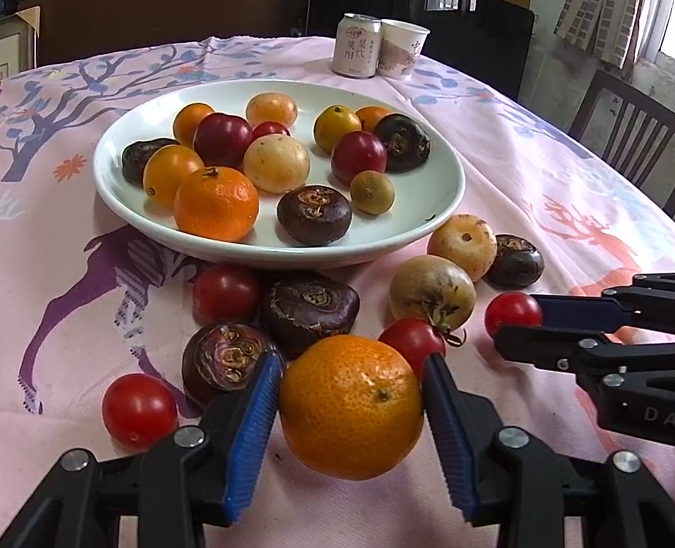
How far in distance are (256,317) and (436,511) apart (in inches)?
4.47

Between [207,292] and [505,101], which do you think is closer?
[207,292]

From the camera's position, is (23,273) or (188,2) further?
(188,2)

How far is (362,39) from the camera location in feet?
1.54

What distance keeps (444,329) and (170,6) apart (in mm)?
1237

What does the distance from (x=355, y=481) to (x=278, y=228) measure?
0.469 feet

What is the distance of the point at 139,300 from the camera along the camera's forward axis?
0.18m

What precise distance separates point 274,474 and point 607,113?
1.65 metres

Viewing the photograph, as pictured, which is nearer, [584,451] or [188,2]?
[584,451]

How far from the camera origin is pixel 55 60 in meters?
0.82

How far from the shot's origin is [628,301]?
156 millimetres

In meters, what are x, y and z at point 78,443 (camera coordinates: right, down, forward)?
(-0.104, 0.068, 0.122)

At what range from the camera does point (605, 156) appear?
2.587 ft

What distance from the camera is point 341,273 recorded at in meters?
0.21

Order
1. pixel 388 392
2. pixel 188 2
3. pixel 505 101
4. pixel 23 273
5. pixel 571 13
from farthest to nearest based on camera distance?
pixel 571 13
pixel 188 2
pixel 505 101
pixel 23 273
pixel 388 392

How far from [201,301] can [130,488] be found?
10.9 centimetres

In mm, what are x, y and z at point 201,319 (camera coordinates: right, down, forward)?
(-65, 22, 179)

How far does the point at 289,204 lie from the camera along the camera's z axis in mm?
207

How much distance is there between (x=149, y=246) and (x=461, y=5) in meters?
1.44

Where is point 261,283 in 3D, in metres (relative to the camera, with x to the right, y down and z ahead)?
(-0.035, 0.004, 0.178)

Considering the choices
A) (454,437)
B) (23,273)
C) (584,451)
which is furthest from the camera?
(23,273)

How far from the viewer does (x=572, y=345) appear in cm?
13.9

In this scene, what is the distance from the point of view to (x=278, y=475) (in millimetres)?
131
